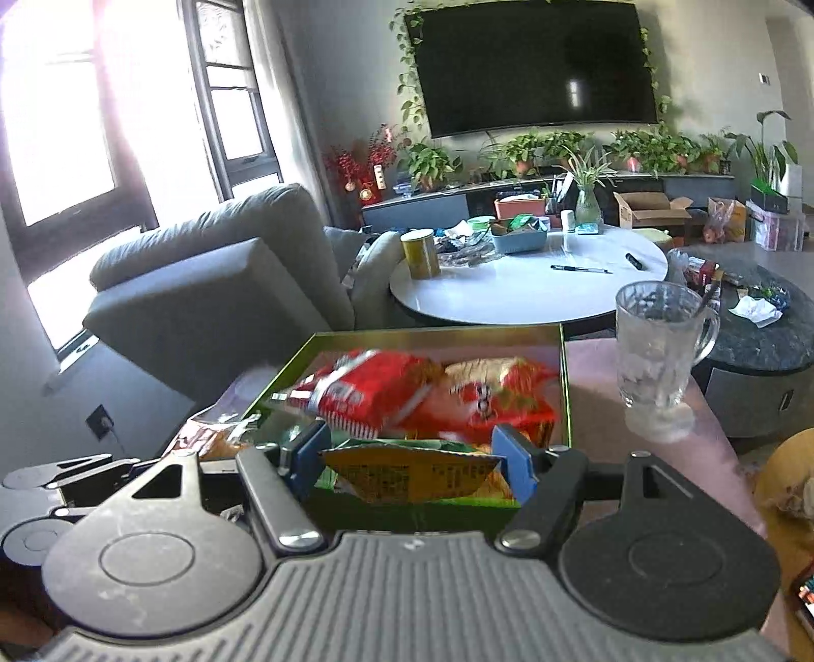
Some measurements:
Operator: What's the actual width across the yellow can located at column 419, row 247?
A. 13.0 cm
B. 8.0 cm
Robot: B
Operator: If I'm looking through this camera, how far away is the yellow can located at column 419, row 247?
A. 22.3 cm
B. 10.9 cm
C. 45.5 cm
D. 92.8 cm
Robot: D
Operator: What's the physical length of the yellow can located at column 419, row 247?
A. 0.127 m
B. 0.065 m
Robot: A
